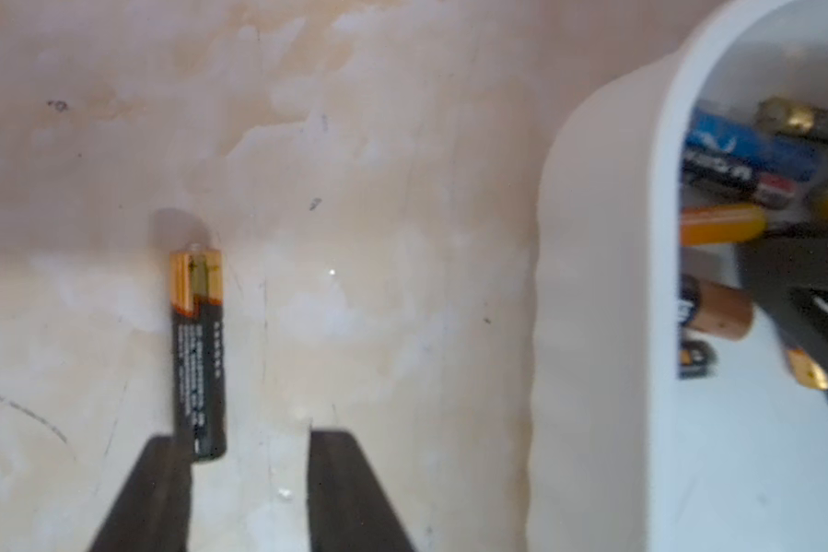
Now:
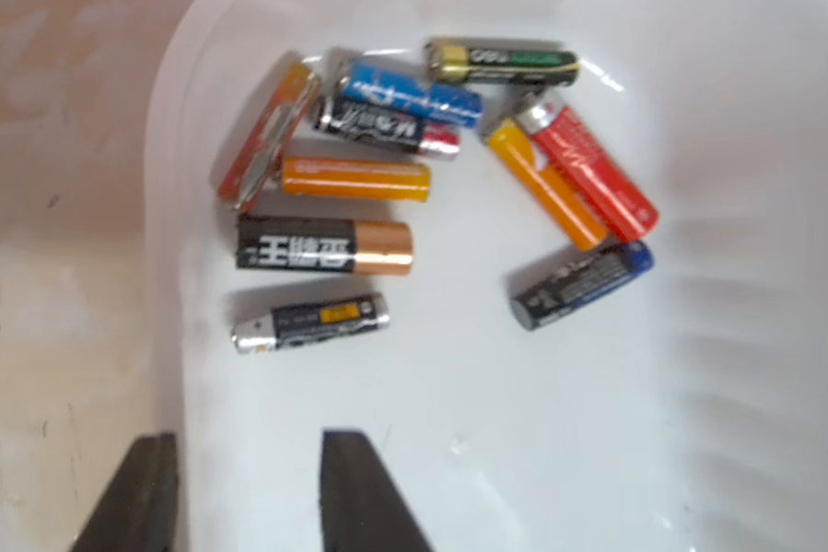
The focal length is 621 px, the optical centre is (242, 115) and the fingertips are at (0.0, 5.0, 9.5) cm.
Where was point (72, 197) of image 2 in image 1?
[332, 200]
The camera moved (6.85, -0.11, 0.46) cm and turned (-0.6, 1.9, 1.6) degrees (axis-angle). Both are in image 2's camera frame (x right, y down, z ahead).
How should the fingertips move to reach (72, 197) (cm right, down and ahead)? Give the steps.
In image 1: (332, 200)
Lens distortion: small
Corrected for the turn = (332, 200) rotated by (0.6, -1.9, -1.6) degrees = (313, 191)
Parallax in x = 313 − 72 = 241 px
Pixels from centre = 313 − 242 = 71 px
Depth = (focal length × move right − pixels from centre × move ahead) / parallax = (621 × 6.85 − 71 × 0.46) / 241 = (4253.85 − 32.66) / 241 = 4221.19 / 241 = 17.5 cm
Right of the camera = (x − centre x) × depth / focal length = (72 − 242) × 17.5 / 621 = -4.8 cm
Down from the camera = (y − centre y) × depth / focal length = (197 − 115) × 17.5 / 621 = 2.3 cm
Offset = (right, down, depth) − fingertips = (-4.8, 2.3, 17.5) − (0.0, 5.0, 9.5) = (-4.8, -2.7, 8.0) cm
Between the fingers? no
